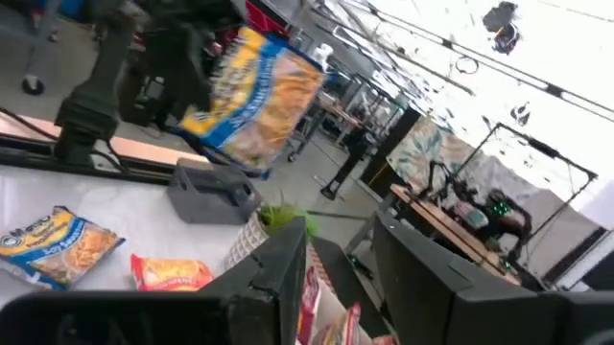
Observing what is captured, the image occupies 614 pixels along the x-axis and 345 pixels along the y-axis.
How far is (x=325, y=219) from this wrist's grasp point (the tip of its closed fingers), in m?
3.205

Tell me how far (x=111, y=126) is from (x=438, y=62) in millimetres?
5050

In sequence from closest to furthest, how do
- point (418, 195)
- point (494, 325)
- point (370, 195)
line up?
point (494, 325) < point (418, 195) < point (370, 195)

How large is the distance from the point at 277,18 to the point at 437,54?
256.8cm

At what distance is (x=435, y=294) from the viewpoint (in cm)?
6.4

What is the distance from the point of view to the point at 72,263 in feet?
1.320

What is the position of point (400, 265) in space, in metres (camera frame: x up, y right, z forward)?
(-0.024, 0.024, 0.081)

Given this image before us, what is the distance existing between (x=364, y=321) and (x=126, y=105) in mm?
2564

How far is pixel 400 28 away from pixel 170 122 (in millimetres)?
3855

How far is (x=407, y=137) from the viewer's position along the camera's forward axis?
184.09 inches

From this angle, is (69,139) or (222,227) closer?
(69,139)

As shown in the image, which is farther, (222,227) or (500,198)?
(500,198)

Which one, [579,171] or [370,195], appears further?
[370,195]

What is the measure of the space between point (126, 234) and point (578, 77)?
15.330ft

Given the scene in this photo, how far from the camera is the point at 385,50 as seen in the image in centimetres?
522.7

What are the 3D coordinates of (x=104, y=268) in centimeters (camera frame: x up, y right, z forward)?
(-14.1, -30.4, 45.8)

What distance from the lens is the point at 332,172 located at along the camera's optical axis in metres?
4.987

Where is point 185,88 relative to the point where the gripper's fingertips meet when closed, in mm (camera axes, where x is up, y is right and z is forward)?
(103, -132, 197)

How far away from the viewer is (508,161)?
369.0 cm

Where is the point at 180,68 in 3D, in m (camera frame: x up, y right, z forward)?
(0.103, -0.124, 0.300)

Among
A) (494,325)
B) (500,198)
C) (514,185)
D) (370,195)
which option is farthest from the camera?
(370,195)

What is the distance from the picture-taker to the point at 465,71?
4.439 meters

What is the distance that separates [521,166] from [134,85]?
162.44 inches

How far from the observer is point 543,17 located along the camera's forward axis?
11.807 ft

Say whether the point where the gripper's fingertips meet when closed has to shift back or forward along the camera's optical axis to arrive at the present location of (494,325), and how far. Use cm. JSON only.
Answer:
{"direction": "back", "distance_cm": 6.2}

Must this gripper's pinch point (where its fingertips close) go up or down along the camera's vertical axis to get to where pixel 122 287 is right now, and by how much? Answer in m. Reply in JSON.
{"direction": "down", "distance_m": 0.148}

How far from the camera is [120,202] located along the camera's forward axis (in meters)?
0.590
